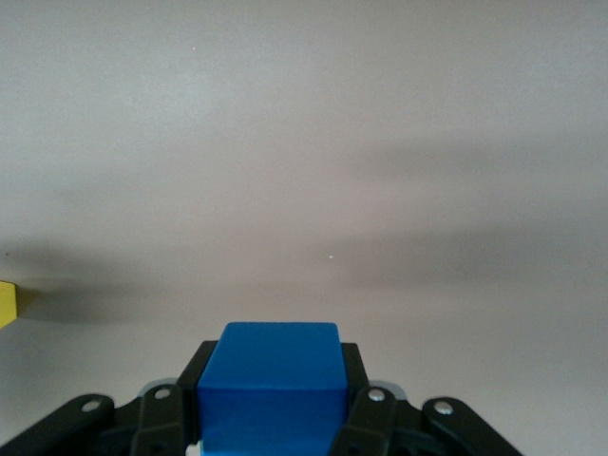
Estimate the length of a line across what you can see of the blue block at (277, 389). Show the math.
Physical size ≈ 4.8 cm
Endpoints: (198, 389), (347, 389)
Apparent size = 347 - 198 = 149 px
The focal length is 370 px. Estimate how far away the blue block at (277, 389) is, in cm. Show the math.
Depth = focal length × physical size / apparent size = 370 × 4.8 / 149 = 11.9 cm
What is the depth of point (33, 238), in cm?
42.4
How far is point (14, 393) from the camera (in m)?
0.499
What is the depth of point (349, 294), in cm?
41.4
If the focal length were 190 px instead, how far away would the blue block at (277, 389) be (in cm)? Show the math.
Depth = focal length × physical size / apparent size = 190 × 4.8 / 149 = 6.1 cm
